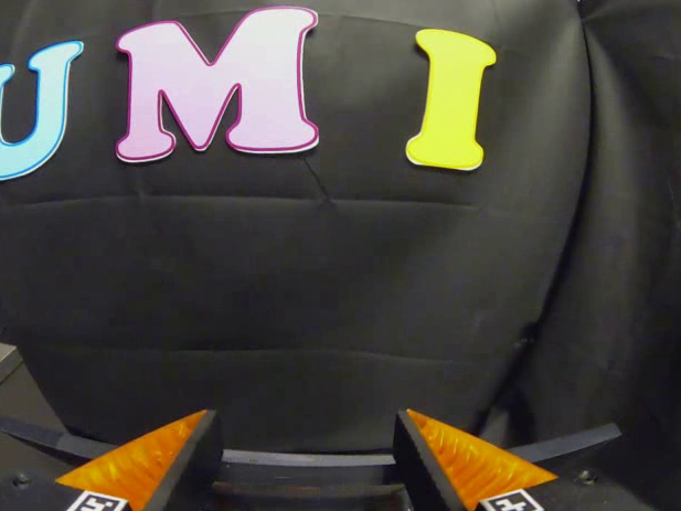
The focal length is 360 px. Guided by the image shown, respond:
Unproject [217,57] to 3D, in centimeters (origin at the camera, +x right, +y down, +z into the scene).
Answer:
(-19.9, -39.3, 49.1)

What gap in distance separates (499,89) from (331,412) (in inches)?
35.84

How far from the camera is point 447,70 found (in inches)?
21.68

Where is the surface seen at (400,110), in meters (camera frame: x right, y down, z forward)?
(0.109, -0.292, 0.573)

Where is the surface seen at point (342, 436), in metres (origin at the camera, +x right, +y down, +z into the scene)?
(0.015, 0.555, 0.841)

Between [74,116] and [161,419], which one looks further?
[161,419]

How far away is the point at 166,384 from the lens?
2.324ft

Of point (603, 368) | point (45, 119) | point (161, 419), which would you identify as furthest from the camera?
point (161, 419)

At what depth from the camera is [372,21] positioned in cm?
49.9

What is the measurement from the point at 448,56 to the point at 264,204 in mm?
473

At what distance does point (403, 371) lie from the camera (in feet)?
2.57

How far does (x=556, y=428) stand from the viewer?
69.7 cm

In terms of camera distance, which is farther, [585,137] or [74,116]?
[585,137]

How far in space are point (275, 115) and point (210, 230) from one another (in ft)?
0.85

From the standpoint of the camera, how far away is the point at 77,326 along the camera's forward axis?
62.5cm

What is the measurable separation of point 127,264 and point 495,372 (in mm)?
927

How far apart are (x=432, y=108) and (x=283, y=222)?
36.2 centimetres

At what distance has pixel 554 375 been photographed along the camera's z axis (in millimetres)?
739

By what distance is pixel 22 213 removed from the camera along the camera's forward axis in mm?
516

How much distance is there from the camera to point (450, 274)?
70.7 centimetres

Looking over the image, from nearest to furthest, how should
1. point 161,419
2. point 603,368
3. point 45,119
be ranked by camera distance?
point 45,119 < point 603,368 < point 161,419

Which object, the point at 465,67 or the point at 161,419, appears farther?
the point at 161,419

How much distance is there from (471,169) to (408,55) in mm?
272
